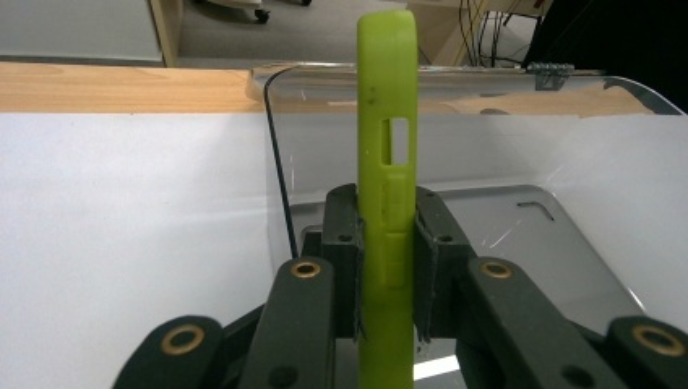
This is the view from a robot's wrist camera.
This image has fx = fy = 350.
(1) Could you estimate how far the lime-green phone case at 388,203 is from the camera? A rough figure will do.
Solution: 4in
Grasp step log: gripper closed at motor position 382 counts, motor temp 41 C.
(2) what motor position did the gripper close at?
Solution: It closed at 382 counts.
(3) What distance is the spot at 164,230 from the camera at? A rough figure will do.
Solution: 8in
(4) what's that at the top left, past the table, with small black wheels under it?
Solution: It looks like the base of something on casters, probably an office chair.
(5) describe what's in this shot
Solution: A dark gripper is holding a green, slim object upright over a clear plastic bin on a white surface, with a wood edge and an office floor behind.
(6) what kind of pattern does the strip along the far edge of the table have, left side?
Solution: It has a light wood grain.
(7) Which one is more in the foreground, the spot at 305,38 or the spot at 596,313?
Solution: The spot at 596,313
